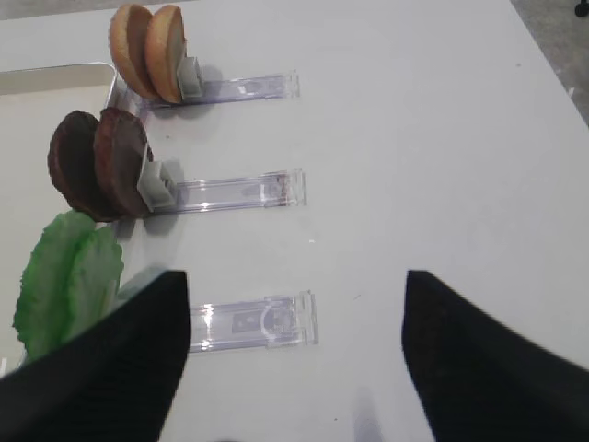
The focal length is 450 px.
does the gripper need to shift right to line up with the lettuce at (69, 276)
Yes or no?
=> no
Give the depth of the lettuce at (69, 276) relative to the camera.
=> The lettuce at (69, 276) sits about 10.0 inches away.
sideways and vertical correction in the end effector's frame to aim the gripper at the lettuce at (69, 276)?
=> It's 5.0 inches to the left and 2.4 inches down in the gripper's frame.
